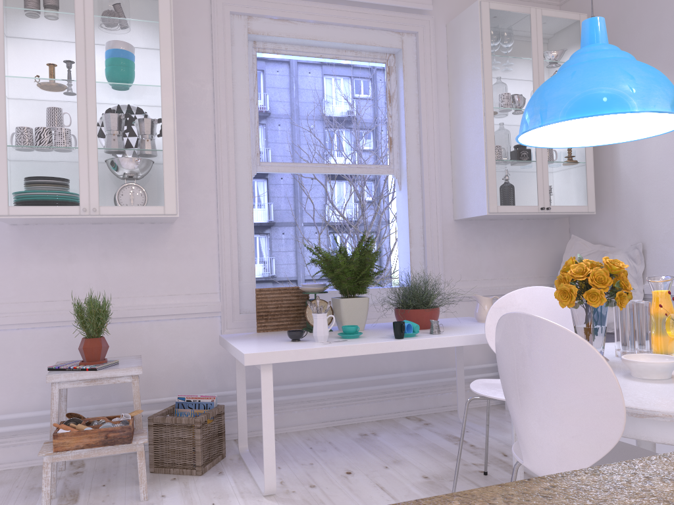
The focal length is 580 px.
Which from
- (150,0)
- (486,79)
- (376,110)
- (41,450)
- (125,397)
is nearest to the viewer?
(41,450)

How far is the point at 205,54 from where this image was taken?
3372 millimetres

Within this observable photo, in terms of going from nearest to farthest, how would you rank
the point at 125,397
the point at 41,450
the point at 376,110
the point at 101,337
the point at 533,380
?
1. the point at 533,380
2. the point at 41,450
3. the point at 101,337
4. the point at 125,397
5. the point at 376,110

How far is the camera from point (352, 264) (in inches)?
117

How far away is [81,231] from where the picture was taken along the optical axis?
10.3 ft

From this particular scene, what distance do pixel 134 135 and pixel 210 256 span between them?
815mm

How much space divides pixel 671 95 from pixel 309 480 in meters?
2.09

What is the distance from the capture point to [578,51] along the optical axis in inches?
81.1

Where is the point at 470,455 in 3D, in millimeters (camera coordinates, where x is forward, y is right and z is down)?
(2892, 664, 1006)

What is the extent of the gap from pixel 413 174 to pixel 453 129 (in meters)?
0.41

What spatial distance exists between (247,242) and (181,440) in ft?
3.91

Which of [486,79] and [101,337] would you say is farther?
[486,79]

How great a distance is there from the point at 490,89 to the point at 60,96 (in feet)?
7.81

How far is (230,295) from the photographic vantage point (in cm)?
337

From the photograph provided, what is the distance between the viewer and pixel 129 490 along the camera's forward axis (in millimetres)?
2590

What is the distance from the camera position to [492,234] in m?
3.98

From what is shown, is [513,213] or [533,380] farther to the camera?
[513,213]

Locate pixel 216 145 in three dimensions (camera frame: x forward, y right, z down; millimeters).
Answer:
(3361, -692, -616)

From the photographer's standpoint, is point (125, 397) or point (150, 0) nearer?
point (150, 0)

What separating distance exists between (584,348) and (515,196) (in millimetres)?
2450

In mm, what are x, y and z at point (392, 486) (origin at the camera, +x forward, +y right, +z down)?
(2530, 241, 1014)

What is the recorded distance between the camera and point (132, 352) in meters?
3.20

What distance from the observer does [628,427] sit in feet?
4.38
